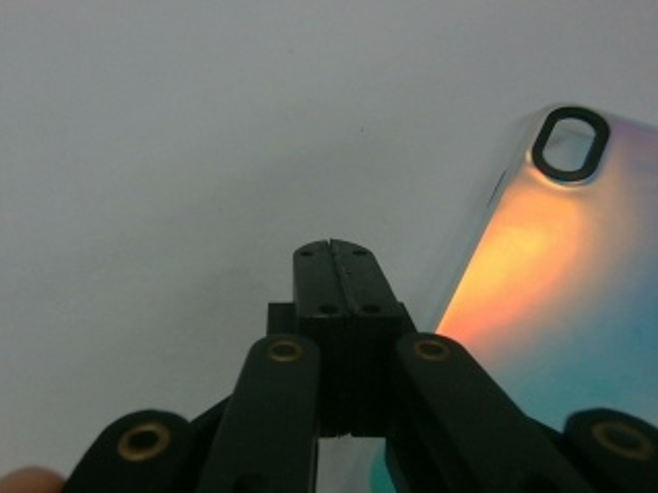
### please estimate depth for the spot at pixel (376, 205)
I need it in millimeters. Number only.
155

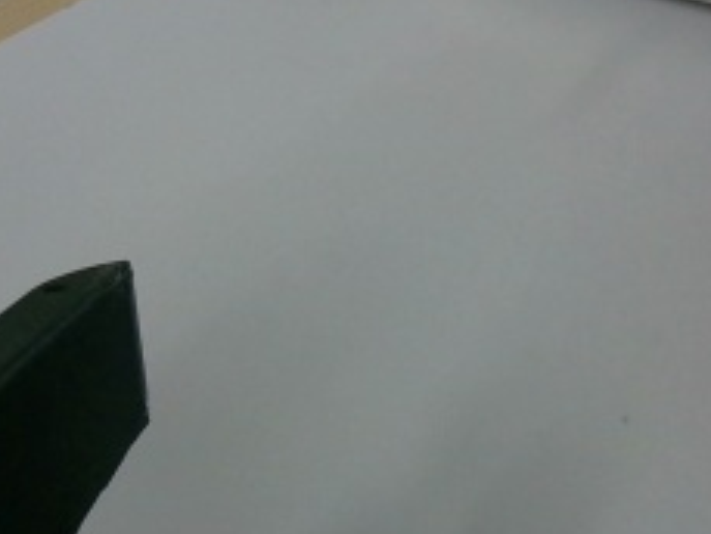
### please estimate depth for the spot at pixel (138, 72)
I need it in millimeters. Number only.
330

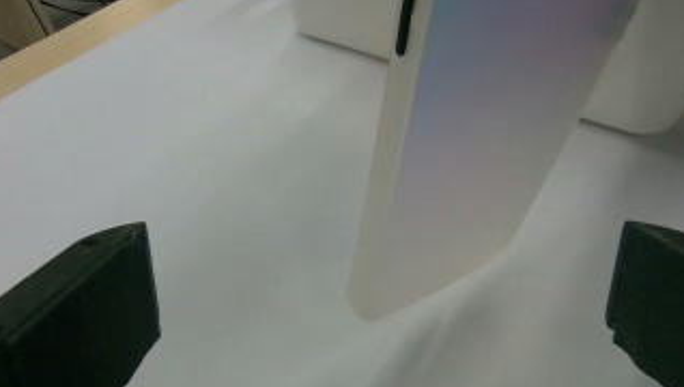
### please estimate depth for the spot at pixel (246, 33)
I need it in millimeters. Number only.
378

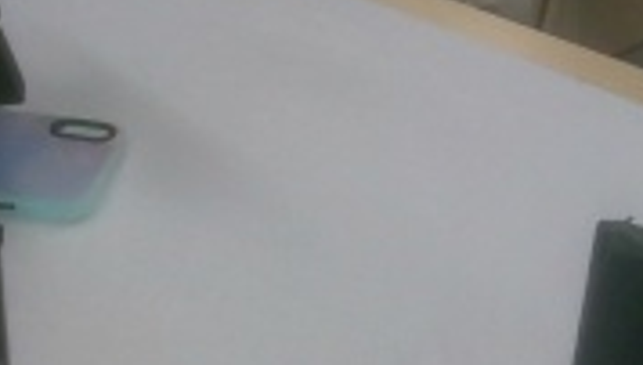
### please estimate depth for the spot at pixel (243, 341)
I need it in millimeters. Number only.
275

